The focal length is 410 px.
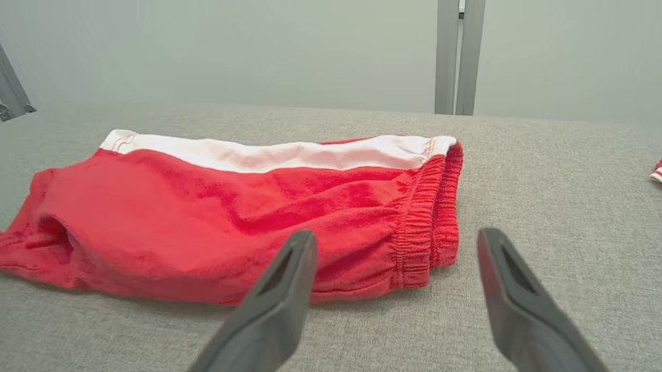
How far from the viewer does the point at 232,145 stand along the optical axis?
1.138 ft

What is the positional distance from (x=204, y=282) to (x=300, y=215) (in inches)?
2.80

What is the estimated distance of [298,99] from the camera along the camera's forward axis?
842 millimetres

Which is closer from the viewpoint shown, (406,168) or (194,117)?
(406,168)

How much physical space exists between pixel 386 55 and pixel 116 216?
0.596 metres

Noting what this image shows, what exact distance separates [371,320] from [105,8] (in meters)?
0.906

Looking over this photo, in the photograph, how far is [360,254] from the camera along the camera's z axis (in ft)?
0.693

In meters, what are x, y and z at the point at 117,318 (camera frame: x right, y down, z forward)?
(-0.123, 0.077, 0.244)

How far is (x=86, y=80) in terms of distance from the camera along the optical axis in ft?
3.201

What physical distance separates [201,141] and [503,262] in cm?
32.1

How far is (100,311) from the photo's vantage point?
0.822ft

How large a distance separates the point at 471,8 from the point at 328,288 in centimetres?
61.2

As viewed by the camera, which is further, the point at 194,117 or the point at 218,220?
the point at 194,117

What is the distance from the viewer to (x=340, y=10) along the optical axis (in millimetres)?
726

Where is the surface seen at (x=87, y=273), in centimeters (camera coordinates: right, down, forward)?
(-14.4, 5.2, 25.3)

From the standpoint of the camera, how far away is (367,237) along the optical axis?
0.208 m

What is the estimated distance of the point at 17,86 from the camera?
103.4 centimetres

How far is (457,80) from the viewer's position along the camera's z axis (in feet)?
2.387

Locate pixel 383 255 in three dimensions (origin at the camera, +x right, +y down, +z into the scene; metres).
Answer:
(0.027, 0.036, 0.207)

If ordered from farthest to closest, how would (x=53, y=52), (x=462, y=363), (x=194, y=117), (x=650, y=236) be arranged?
(x=53, y=52)
(x=194, y=117)
(x=650, y=236)
(x=462, y=363)

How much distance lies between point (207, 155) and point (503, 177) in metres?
0.246

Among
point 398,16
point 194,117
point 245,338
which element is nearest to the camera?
point 245,338

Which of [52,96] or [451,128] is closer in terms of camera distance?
[451,128]
